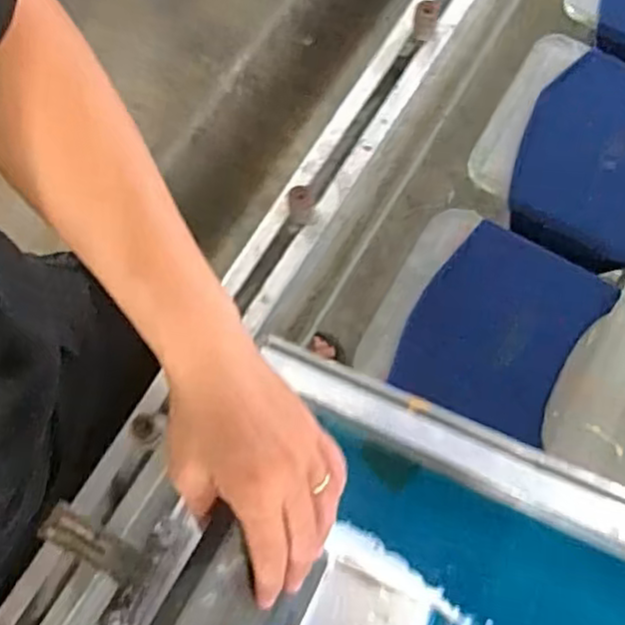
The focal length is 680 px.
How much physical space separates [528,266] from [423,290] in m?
0.10

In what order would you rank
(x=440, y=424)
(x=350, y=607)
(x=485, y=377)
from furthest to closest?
(x=485, y=377) → (x=440, y=424) → (x=350, y=607)

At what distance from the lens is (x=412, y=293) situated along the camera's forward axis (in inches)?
24.33

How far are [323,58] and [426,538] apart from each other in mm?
1418

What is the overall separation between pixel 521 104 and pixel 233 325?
1.371 ft

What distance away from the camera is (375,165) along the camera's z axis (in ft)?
2.13

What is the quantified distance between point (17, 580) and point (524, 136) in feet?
1.92

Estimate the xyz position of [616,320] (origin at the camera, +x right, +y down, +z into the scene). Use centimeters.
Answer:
(27.0, 0.6, 60.8)

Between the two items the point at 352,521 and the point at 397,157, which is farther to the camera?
the point at 397,157

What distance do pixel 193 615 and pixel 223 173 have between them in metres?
1.35

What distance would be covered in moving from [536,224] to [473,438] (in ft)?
0.76

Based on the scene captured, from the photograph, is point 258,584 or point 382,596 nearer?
point 258,584

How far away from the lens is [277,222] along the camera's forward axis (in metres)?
0.60

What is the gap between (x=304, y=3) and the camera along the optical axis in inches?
68.43

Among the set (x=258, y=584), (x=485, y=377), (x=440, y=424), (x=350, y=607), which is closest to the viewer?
(x=258, y=584)

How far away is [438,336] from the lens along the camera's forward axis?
61.1 centimetres

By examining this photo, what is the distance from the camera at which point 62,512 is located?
0.48 m

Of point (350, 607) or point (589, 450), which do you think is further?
point (589, 450)

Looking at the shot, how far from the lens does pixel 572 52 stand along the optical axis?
0.69m

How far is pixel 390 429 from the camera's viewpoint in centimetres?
53.2

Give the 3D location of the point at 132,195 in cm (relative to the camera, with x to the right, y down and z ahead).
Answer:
(-10.1, -6.6, 37.6)

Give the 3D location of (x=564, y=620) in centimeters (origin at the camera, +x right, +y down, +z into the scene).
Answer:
(17.6, 21.4, 48.4)

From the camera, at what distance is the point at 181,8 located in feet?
5.71
